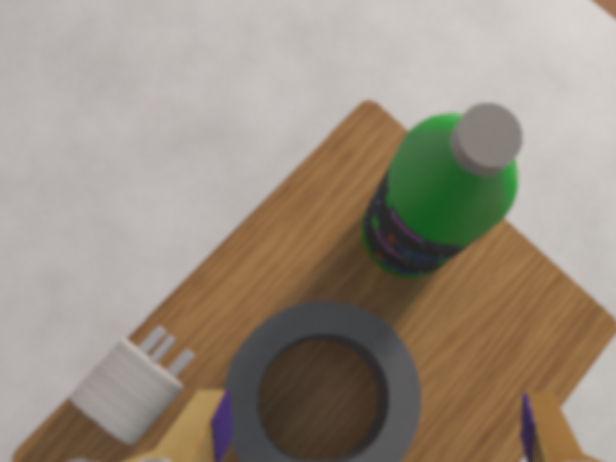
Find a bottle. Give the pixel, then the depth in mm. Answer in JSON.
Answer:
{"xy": [443, 189], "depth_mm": 339}

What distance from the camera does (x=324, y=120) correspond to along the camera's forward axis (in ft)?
1.658

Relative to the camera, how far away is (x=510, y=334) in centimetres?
47.7

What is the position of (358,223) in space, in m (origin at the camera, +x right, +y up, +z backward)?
(0.036, 0.005, -0.489)

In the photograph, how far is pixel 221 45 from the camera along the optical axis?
20.20 inches

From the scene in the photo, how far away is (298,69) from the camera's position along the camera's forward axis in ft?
1.682

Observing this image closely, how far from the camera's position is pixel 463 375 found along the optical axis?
1.539 feet

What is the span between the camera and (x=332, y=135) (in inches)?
19.79

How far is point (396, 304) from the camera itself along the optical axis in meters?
0.478

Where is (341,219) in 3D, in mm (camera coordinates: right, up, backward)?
(24, 8, -489)

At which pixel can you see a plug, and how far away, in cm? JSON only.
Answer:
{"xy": [131, 388], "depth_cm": 42.2}

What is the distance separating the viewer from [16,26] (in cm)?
50.7
